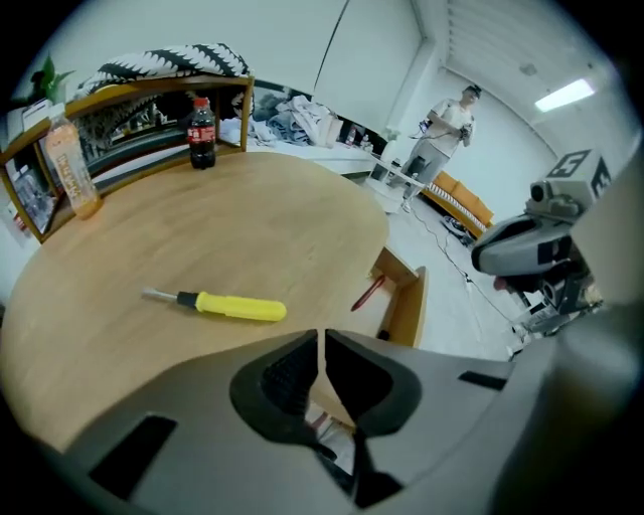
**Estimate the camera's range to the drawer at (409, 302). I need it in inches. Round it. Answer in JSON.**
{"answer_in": 12}

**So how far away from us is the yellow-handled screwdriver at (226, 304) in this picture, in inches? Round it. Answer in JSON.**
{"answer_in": 5}

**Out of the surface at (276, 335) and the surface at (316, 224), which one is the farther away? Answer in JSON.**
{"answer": "surface at (316, 224)"}

